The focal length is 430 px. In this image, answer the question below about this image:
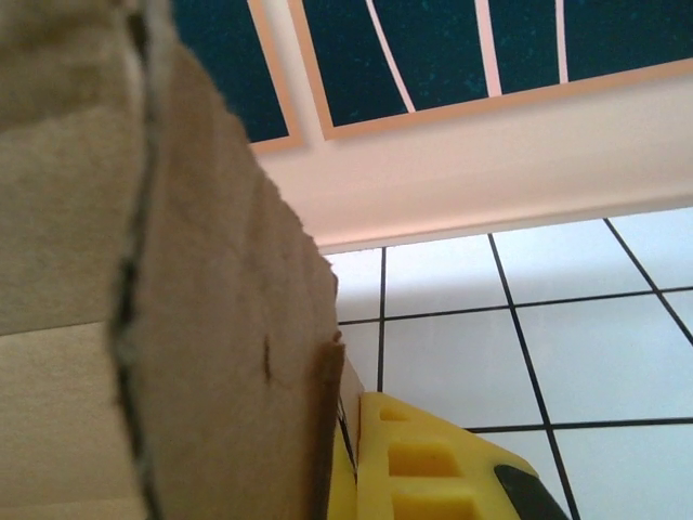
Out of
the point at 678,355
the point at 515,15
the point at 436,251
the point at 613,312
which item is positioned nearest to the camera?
the point at 678,355

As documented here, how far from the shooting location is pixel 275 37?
1.153 feet

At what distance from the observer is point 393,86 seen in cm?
36.6

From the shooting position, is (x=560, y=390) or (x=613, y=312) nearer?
(x=560, y=390)

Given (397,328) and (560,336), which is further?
(397,328)

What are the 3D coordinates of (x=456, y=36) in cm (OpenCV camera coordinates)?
(8.8, -18.2, 33.9)

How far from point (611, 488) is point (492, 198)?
10.55 inches

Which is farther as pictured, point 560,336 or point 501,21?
point 501,21

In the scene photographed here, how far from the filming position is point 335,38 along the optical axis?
0.348 metres

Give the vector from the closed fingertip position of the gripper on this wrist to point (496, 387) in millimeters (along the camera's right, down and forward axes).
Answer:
(94, 44, 180)

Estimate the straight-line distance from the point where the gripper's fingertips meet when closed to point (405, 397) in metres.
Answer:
0.200

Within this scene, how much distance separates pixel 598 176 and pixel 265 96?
0.314 m

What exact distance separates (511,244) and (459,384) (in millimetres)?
156

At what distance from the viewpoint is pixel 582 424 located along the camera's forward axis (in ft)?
0.794

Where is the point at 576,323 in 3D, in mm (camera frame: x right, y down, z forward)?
(161, 41, 297)

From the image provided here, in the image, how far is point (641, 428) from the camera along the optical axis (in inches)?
9.16

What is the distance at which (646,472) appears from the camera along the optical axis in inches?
8.48

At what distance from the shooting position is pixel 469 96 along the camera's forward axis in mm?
365

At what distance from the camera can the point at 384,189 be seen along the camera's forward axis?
42.2 cm

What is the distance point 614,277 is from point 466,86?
0.638 feet

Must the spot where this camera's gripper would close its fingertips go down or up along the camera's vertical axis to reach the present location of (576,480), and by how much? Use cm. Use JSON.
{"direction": "down", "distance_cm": 7.8}

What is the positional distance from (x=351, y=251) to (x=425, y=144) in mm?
123

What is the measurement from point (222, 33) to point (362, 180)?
175 millimetres

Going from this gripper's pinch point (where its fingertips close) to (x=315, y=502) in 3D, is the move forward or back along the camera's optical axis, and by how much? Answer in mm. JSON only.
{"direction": "back", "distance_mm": 37}

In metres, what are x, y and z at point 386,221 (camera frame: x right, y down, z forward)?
(0.041, -0.044, 0.440)

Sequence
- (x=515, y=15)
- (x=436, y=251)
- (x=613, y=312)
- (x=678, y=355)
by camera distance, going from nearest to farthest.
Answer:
(x=678, y=355) < (x=613, y=312) < (x=515, y=15) < (x=436, y=251)

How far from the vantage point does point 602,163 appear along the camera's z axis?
0.387m
